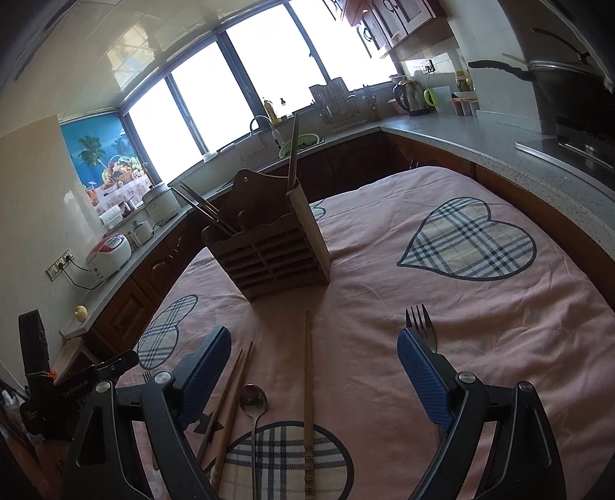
Q1. Where along the depth axis is the point at (x=240, y=85), counting from the camera?
A: 113.3in
B: 63.1in
C: 203.4in
D: 365.3in
A1. B

Q2. Give the depth of the point at (x=328, y=174) relative to the camera.
A: 54.2in
B: 97.2in
A2. A

Q3. What depth would a depth sensor at the camera report for the point at (x=362, y=332)?
A: 9.7in
B: 2.2in
C: 3.6in
D: 5.9in
A3. A

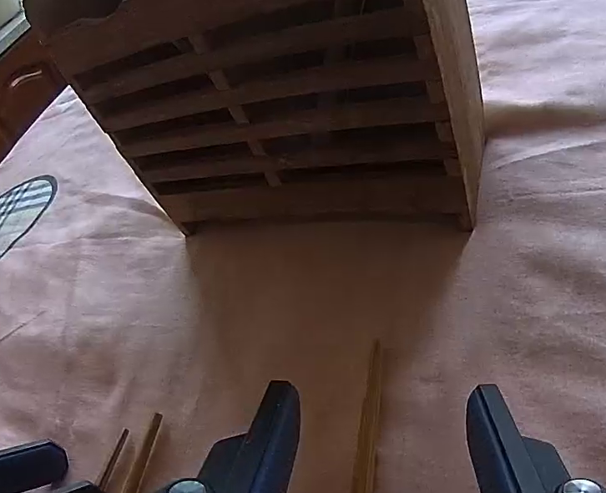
Q4. Where along the depth axis is the point at (x=483, y=84), counting from the camera?
A: 5.0in
B: 2.7in
C: 9.2in
A4. C

Q5. Give the depth of the point at (x=36, y=423) relative to the camera.
A: 14.2in
B: 8.0in
C: 25.2in
D: 4.5in
A5. B

Q6. What depth would a depth sensor at the camera report for the point at (x=444, y=407)?
A: 3.6in
B: 2.3in
C: 5.6in
D: 1.5in
A6. C

